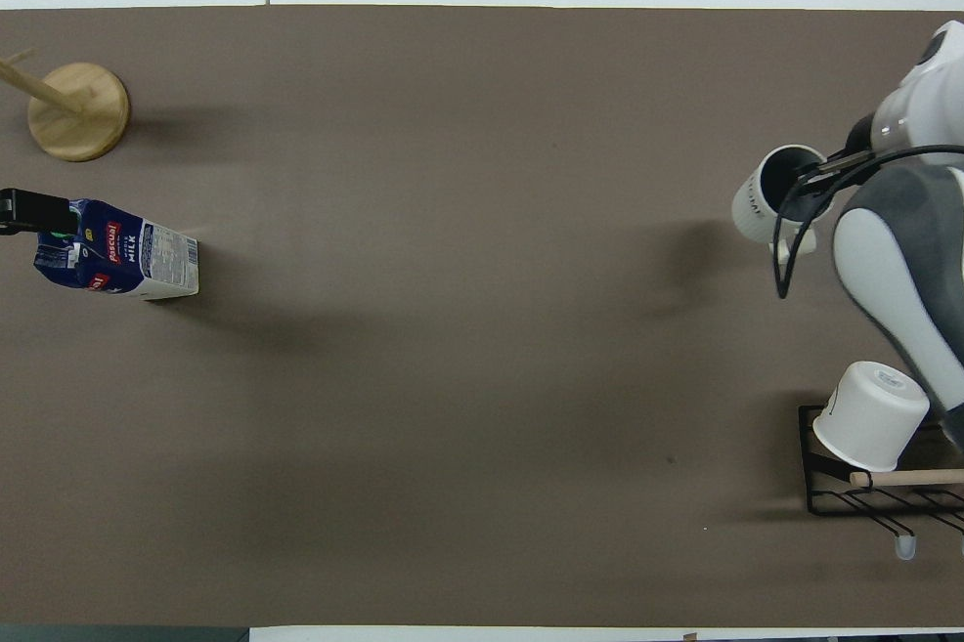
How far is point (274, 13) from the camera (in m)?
0.894
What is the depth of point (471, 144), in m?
0.879
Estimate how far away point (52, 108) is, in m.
0.870
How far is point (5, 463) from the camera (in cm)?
83.5
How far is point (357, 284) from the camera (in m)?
0.858
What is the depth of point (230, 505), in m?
0.815
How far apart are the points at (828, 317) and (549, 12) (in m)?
0.540
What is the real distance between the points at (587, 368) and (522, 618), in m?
0.312
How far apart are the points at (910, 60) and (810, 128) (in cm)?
16.2
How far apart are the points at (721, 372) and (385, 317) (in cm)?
42.9
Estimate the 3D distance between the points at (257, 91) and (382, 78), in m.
0.166
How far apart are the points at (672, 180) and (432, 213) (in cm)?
31.5
